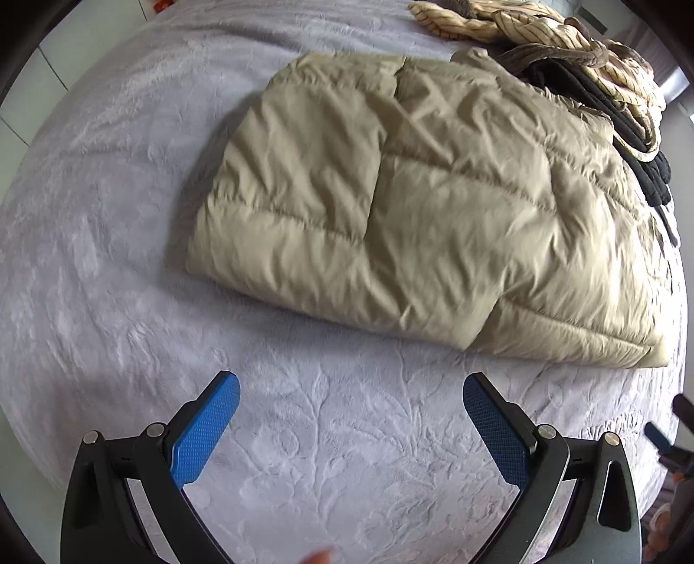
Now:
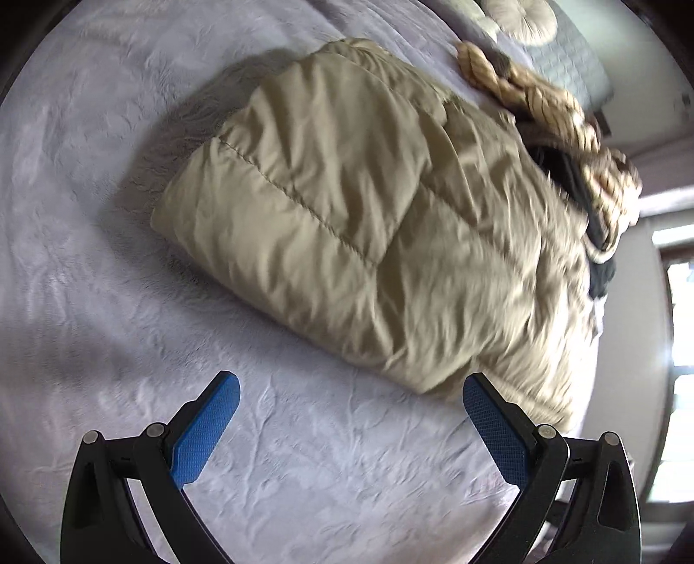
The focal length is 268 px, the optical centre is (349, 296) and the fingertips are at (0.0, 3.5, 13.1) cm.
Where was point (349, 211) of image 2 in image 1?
[325, 205]
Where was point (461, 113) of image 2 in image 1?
[415, 73]
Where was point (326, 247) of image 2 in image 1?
[313, 240]
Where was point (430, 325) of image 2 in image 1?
[428, 276]
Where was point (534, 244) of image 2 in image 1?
[533, 161]
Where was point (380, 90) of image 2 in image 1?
[321, 95]
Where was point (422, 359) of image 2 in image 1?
[435, 313]
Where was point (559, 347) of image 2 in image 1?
[613, 263]
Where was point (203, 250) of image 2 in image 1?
[226, 276]
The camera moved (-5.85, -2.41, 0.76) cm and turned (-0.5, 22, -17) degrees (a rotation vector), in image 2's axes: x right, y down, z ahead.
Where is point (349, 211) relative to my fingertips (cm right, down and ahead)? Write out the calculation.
In image 1: (325, 205)
Lens distortion: small
Corrected for the turn = (325, 205) rotated by (0.5, -22, 17) degrees = (246, 174)
Shift in x = 246 - 349 = -103 px
Pixels from centre = 246 - 349 = -103 px
Depth = (focal length · move right - pixels from centre · move ahead) / shift = (268 · (-5.85) - (-103) · 0.76) / (-103) = (-1567.8 - (-78.28)) / (-103) = -1489.52 / (-103) = 14.5 cm
Right of the camera ≈ 0.0 cm
Down from the camera ≈ -4.8 cm
From the fingertips = (right, down, depth) - fingertips = (0.0, -4.8, 14.5) - (0.0, 3.5, 13.1) = (0.0, -8.3, 1.4) cm
Between the fingers? no
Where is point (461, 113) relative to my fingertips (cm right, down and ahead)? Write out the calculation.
In image 1: (415, 73)
Lens distortion: significant, but it mostly cancels in the depth
Corrected for the turn = (415, 73) rotated by (0.5, -22, 17) degrees = (371, 96)
Shift in x = 371 - 461 = -90 px
Pixels from centre = 371 - 349 = 22 px
Depth = (focal length · move right - pixels from centre · move ahead) / shift = (268 · (-5.85) - 22 · 0.76) / (-90) = (-1567.8 - 16.72) / (-90) = -1584.52 / (-90) = 17.6 cm
Right of the camera ≈ 9.6 cm
Down from the camera ≈ -15.7 cm
From the fingertips = (right, down, depth) - fingertips = (9.6, -15.7, 17.6) - (0.0, 3.5, 13.1) = (9.6, -19.2, 4.5) cm
Between the fingers? no
